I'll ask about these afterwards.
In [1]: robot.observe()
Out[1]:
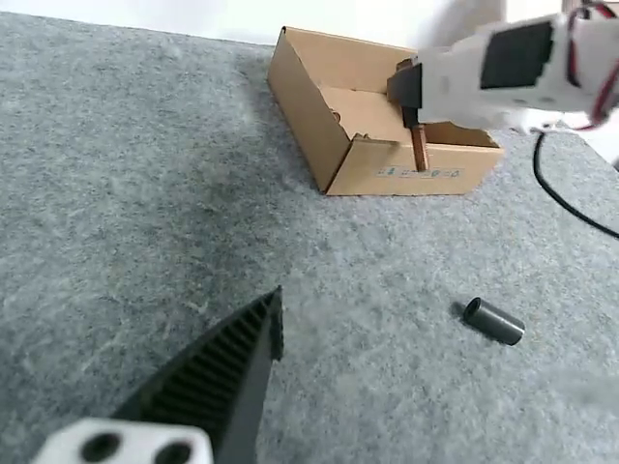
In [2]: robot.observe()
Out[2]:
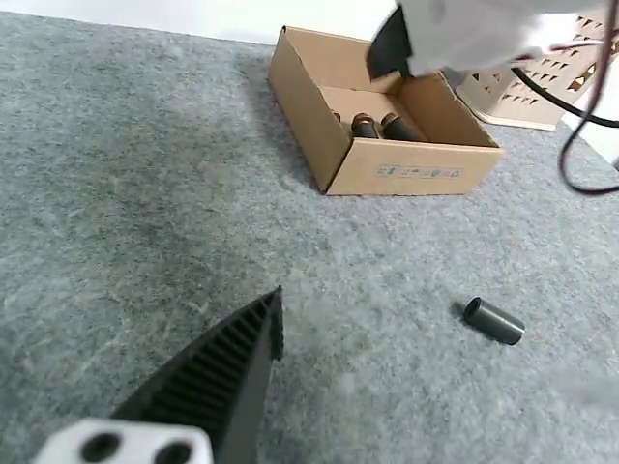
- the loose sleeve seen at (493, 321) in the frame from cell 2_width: 1.9 cm
